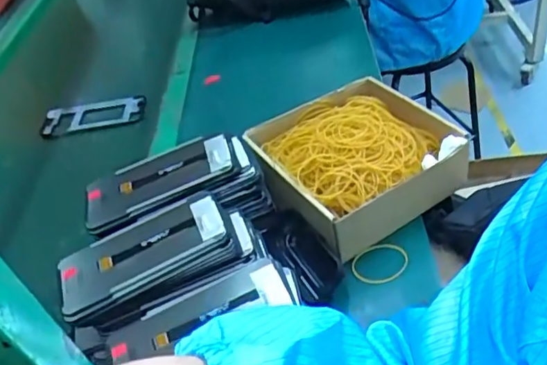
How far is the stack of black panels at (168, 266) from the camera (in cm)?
49.7
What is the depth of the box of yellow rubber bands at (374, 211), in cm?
61.9
